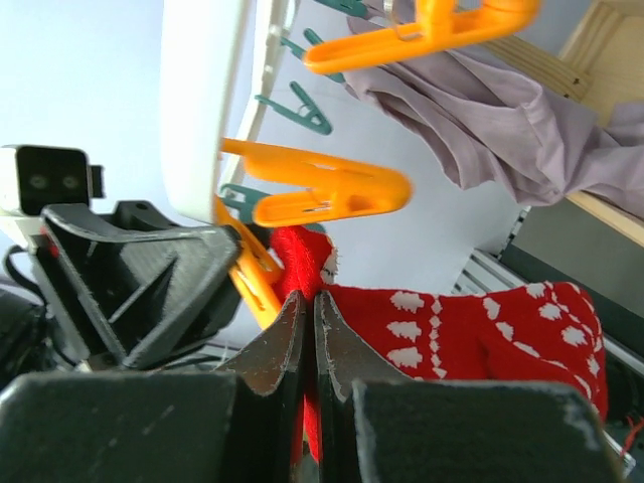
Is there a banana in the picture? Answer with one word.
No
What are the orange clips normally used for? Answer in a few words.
Hanging up laundry
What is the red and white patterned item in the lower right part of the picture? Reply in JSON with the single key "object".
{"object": "cloth"}
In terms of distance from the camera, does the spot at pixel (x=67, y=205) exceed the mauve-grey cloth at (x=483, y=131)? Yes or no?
No.
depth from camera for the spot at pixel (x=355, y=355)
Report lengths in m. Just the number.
0.086
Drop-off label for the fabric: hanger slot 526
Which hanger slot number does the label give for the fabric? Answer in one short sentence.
The label gives hanger slot 526.
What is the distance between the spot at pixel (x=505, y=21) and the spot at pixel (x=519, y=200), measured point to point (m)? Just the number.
0.427
